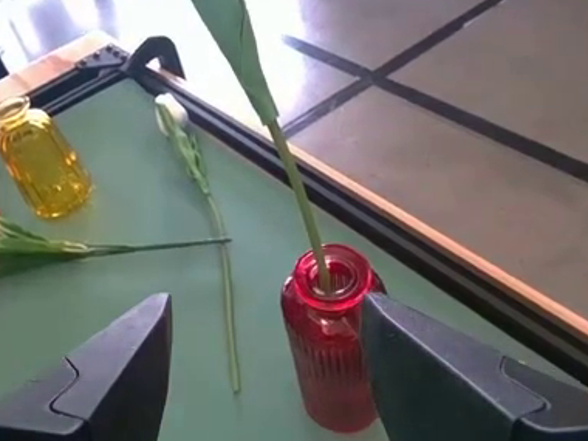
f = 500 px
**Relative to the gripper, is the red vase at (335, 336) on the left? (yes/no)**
No.

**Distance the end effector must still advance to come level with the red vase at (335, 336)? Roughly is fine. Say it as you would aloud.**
Ten centimetres.

